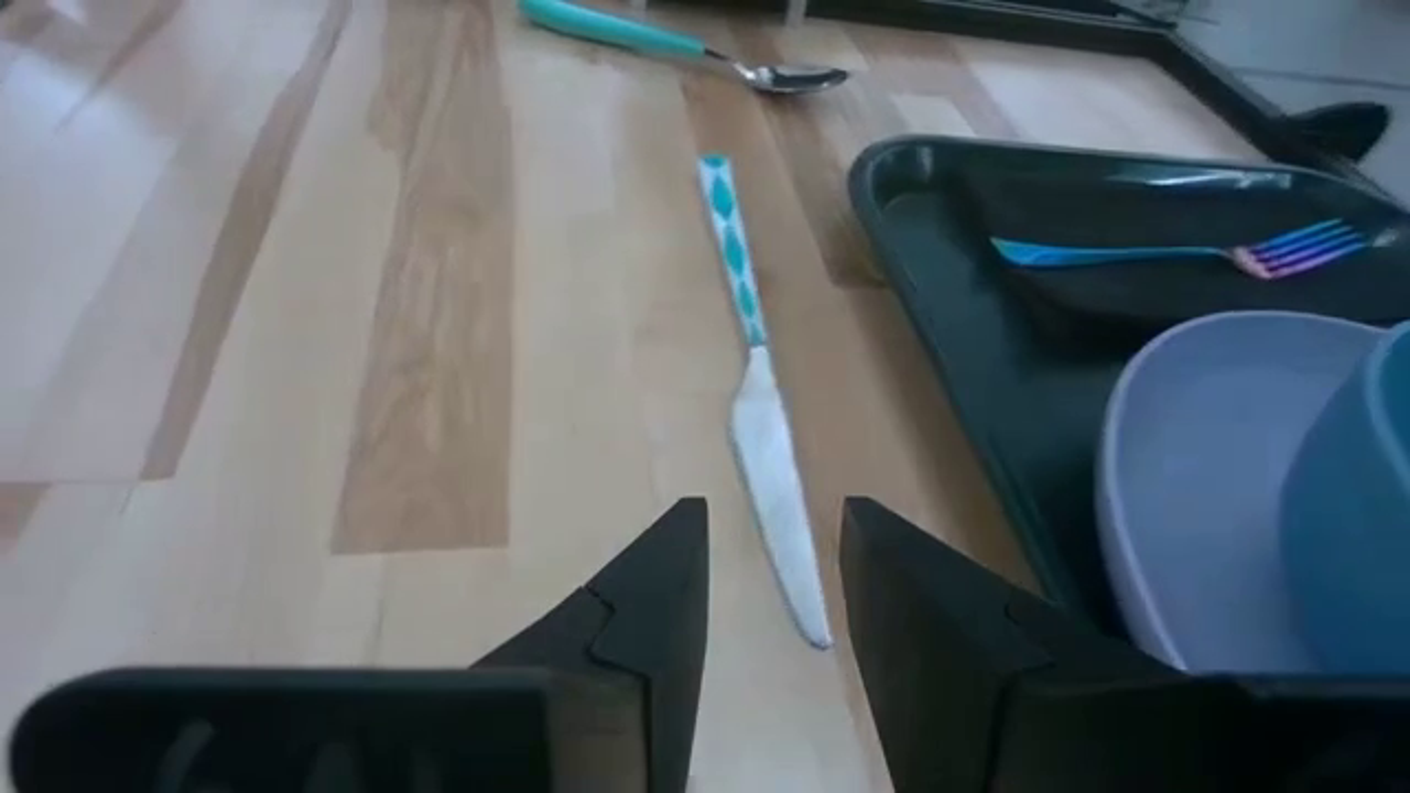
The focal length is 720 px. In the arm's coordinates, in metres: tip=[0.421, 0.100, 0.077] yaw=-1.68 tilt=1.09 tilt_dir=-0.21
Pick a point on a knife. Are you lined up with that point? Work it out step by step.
Knife: pixel (761, 419)
Spot straight below the gripper: (683, 715)
Gap right in the picture ≈ 0.023 m
Gap up in the picture ≈ 0.098 m
Picture right, in the arm's axes = (cos(yaw), sin(yaw)) = (cos(-1.68), sin(-1.68)) = (-0.109, -0.994)
Picture up, in the arm's axes = (-sin(yaw), cos(yaw)) = (0.994, -0.109)
Move = gap right × picture right + gap up × picture up = 0.023 × (-0.109, -0.994) + 0.098 × (0.994, -0.109) = (0.095, -0.034) m
Goal = tip + move = (0.421, 0.100) + (0.095, -0.034) = (0.516, 0.066) m
Length of the move = √(0.095² + (-0.034)²) = 0.101 m
Lined up (within 0.02 m)? 0.101 ≥ 0.02, so no
